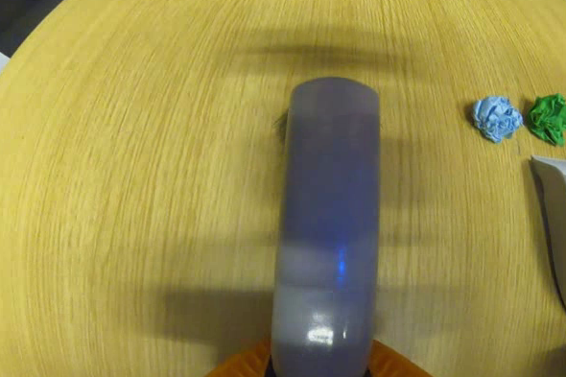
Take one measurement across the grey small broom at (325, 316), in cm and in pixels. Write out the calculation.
Physical size ≈ 3.5 cm
Opposite edges: (272, 313), (374, 319)
Apparent size = √((374 - 272)² + (319 - 313)²) = 102 px
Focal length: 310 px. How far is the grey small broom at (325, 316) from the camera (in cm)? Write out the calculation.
Depth = focal length × physical size / apparent size = 310 × 3.5 / 102 = 10.6 cm
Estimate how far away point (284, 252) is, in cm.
10.2
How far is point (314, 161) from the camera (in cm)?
10.2
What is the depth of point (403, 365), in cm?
10.4
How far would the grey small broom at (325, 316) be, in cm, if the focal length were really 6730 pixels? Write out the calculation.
Depth = focal length × physical size / apparent size = 6730 × 3.5 / 102 = 230.9 cm
